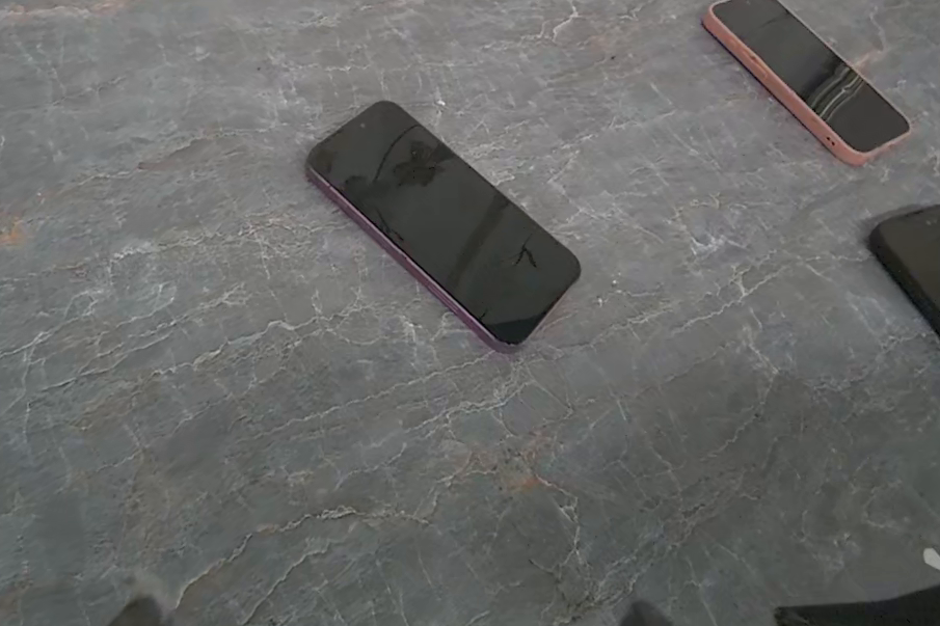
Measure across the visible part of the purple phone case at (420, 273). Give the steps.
Real span ≈ 13.5 cm
Endpoints: (306, 174), (511, 352)
Span in pixels = √((511 - 306)² + (352 - 174)²) = 271 px
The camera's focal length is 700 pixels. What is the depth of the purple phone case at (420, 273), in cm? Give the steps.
Depth = focal length · real span / span in pixels = 700 · 13.5 / 271 = 34.9 cm
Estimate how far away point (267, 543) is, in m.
0.27
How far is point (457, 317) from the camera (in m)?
0.34
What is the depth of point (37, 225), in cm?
32.7
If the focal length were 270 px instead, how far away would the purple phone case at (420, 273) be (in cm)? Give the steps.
Depth = focal length · real span / span in pixels = 270 · 13.5 / 271 = 13.5 cm
